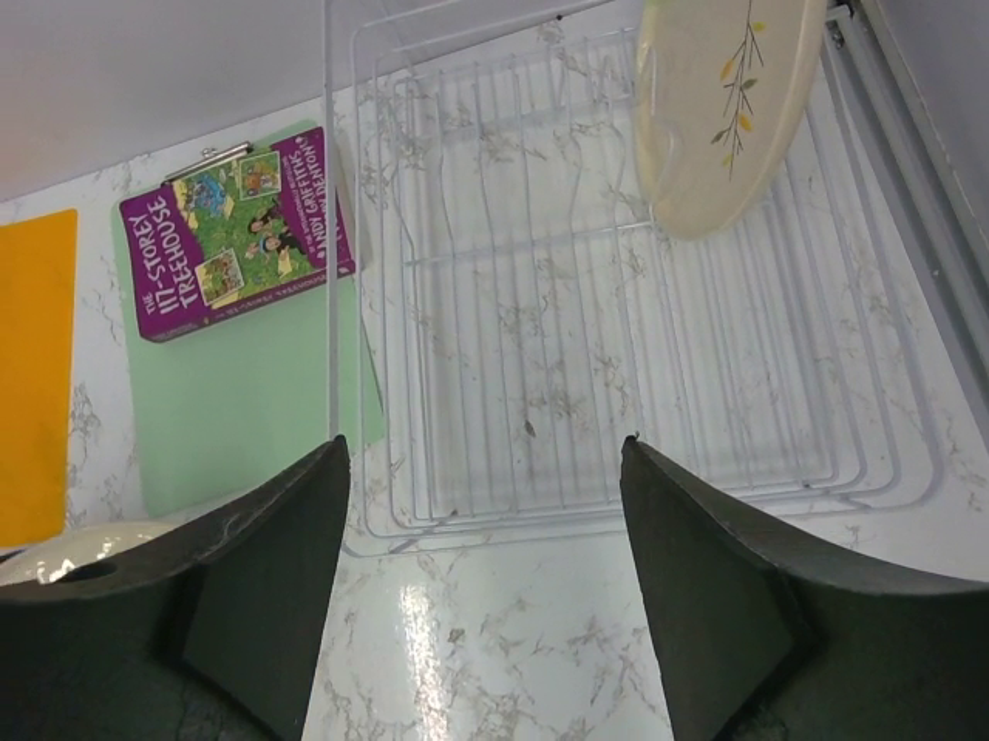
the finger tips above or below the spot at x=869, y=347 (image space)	below
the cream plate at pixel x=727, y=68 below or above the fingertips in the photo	above
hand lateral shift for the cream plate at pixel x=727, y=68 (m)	right 0.13
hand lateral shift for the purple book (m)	left 0.22
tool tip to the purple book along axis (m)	0.33
